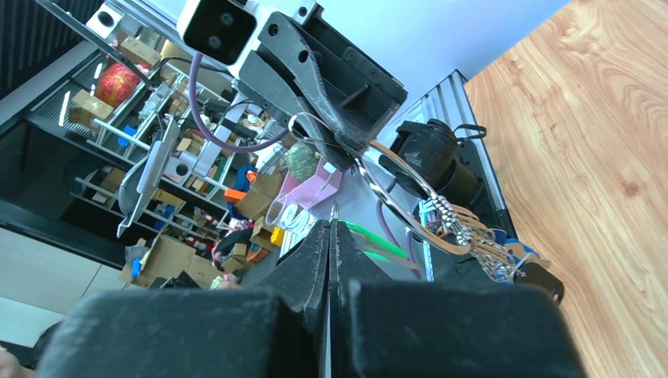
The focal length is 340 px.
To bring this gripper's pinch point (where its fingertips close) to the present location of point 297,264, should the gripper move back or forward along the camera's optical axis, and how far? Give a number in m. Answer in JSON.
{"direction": "back", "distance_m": 0.056}

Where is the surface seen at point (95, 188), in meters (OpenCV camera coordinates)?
(-2.851, 0.019, 4.067)

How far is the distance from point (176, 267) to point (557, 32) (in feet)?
12.97

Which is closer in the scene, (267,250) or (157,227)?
(267,250)

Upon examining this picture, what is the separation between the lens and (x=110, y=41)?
2.087ft

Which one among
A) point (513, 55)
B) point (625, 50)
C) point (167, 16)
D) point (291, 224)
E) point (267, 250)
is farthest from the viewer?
point (267, 250)

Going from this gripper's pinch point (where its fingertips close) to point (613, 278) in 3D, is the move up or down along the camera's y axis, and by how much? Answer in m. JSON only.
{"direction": "down", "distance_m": 0.064}

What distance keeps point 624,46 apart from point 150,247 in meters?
4.28

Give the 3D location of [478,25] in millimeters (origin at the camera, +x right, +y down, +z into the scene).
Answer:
(267, -291, 605)

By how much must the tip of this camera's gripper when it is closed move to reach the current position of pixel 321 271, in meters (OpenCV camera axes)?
(0.003, 0.004, -0.061)

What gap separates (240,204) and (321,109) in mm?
3086

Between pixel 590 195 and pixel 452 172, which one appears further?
pixel 452 172

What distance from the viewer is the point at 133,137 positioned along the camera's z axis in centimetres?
403.3

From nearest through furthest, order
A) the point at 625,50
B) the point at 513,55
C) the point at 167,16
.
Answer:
the point at 625,50, the point at 513,55, the point at 167,16

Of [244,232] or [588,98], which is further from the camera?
[244,232]

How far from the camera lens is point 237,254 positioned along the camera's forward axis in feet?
10.99

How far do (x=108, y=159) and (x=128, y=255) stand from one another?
134.5cm

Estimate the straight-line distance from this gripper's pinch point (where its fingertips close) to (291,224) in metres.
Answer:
0.71

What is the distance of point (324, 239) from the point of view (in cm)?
11.6

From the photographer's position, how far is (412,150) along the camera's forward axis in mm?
400

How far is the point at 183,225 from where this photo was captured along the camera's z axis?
4.41 metres

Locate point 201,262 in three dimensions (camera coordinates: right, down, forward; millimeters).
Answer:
(-1476, 863, 3848)

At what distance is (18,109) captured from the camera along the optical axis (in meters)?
3.66

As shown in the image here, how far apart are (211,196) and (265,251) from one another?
1.56 metres

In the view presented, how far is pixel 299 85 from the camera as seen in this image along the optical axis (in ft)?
0.64

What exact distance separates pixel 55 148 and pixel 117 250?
1.47 metres

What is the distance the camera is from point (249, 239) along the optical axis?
10.643 feet
